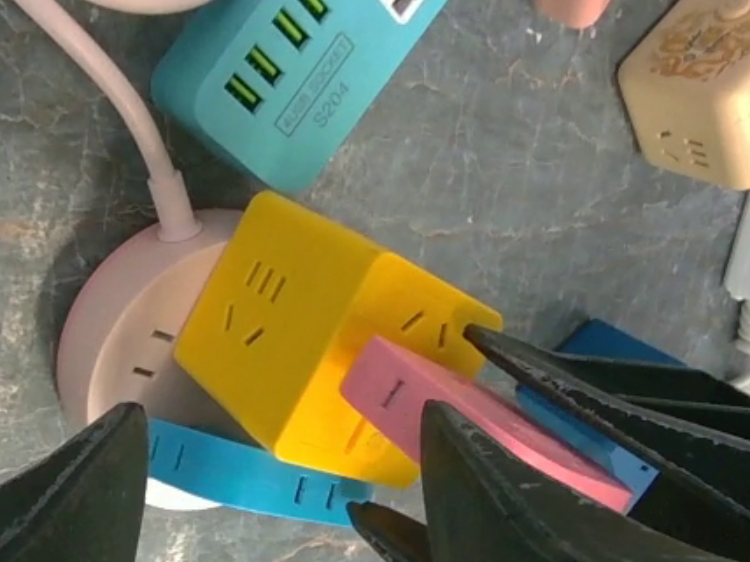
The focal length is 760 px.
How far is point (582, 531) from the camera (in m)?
0.08
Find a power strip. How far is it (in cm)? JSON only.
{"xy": [281, 62], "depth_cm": 20.9}
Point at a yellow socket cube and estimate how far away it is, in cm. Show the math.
Pixel: (307, 293)
Edges: (272, 452), (384, 250)
Size in the image = sqrt((384 - 272)^2 + (452 - 250)^2) = 231 px
Physical size: about 5.5 cm
Distance = focal length * physical size / size in the image = 760 * 5.5 / 231 = 18.1 cm
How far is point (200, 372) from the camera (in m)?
0.21
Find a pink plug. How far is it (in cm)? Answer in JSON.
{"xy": [395, 380], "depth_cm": 16.4}
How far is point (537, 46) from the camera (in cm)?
29.6
